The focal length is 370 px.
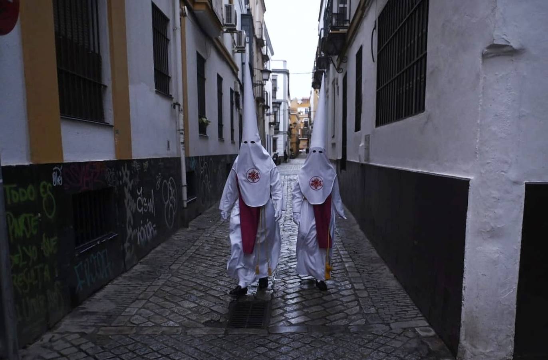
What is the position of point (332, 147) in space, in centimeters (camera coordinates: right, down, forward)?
(218, -121, 1383)

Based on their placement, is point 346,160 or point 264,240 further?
point 346,160

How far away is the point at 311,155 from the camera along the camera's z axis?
459 centimetres

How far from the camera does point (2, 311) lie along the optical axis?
2.77 m

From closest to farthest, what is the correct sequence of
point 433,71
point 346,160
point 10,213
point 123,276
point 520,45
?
point 520,45 → point 10,213 → point 433,71 → point 123,276 → point 346,160

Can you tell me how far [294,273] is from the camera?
5254 millimetres

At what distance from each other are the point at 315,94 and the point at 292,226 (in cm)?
2743

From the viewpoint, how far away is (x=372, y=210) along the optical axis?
656 centimetres

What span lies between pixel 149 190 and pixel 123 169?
0.99 metres

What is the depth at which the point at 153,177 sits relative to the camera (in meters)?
6.39

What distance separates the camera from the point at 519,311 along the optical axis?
2.81 m

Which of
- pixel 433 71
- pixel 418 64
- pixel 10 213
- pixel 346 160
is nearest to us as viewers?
pixel 10 213

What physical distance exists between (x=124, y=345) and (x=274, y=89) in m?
47.2

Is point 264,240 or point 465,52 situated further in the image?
point 264,240

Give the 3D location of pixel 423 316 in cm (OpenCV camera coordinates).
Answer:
(150, 137, 374)

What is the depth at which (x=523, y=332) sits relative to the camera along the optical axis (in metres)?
2.84

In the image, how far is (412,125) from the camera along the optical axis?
4.27 m

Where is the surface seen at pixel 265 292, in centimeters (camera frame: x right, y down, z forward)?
(-11, 138, 459)

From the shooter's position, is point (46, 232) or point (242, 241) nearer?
point (46, 232)

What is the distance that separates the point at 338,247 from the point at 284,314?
274 centimetres

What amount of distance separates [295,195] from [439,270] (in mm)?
1860

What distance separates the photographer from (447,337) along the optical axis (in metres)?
3.18

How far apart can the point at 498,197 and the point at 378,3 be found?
4.77 meters
